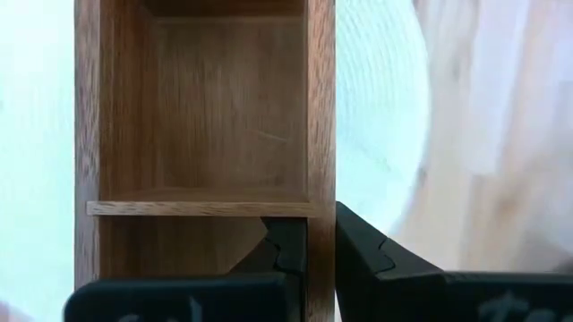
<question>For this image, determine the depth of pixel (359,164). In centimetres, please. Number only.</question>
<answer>21.4</answer>
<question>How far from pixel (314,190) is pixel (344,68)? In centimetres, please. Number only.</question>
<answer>14.4</answer>
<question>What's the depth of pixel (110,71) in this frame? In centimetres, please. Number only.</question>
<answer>10.1</answer>
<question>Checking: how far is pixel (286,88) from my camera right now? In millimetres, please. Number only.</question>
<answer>140</answer>
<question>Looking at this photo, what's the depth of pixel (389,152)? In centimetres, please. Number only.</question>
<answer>21.7</answer>
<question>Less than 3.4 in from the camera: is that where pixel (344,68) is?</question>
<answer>no</answer>
